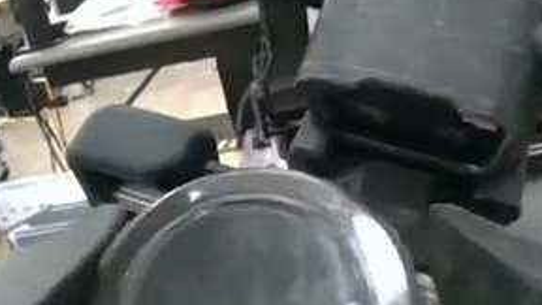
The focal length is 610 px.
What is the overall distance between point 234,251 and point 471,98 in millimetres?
68

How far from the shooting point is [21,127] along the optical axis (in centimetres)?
361.9

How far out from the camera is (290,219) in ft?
0.275

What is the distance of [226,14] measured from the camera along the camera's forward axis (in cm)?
95.6

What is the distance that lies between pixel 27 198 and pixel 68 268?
67.4cm

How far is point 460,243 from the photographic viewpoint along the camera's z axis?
0.096 metres

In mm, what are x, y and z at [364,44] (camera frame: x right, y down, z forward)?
(20, -24, 137)

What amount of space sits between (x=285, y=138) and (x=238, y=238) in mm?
548

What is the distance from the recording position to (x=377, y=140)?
0.534ft

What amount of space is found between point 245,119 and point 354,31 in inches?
22.89

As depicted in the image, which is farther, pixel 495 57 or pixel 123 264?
pixel 495 57

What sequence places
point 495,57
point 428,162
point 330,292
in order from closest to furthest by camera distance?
point 330,292 < point 495,57 < point 428,162

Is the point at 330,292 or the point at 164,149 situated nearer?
the point at 330,292

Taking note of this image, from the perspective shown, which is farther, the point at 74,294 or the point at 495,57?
the point at 495,57

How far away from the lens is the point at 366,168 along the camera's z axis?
0.559 feet

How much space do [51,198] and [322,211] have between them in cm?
69.1

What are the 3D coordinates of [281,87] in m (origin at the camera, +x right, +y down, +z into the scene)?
(0.009, -0.063, 0.585)

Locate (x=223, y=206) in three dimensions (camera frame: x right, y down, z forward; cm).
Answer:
(-0.7, 0.7, 8.5)

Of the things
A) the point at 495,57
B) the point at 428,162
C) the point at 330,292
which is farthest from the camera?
the point at 428,162

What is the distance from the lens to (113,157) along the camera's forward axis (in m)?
0.171

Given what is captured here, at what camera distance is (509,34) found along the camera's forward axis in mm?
126

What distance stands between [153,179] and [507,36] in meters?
0.097

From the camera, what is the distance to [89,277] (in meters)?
0.084
